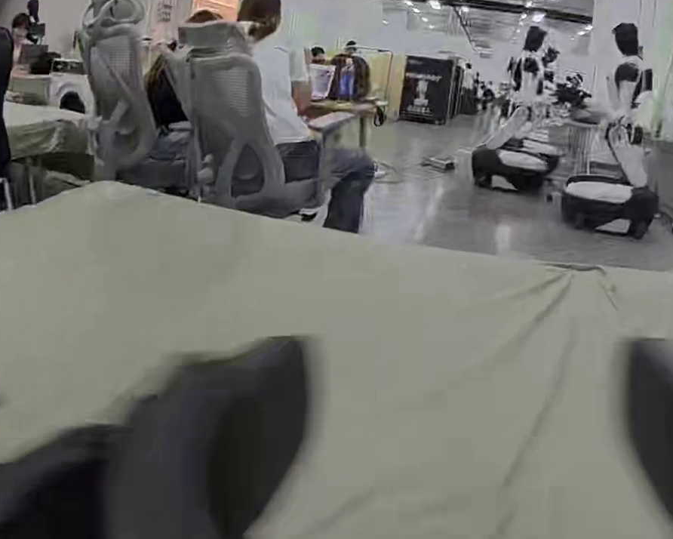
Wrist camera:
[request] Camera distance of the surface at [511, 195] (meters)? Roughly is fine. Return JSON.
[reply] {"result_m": 3.5}
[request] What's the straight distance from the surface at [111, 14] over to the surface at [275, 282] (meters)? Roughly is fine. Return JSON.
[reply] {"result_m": 1.3}
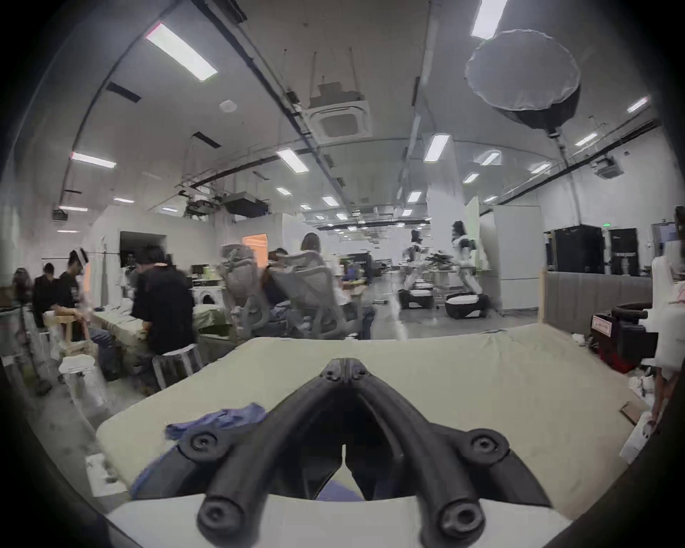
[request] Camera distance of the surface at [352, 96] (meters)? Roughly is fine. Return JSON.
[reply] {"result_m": 2.2}
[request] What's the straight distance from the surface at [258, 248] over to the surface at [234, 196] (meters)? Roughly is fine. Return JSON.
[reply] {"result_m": 2.1}
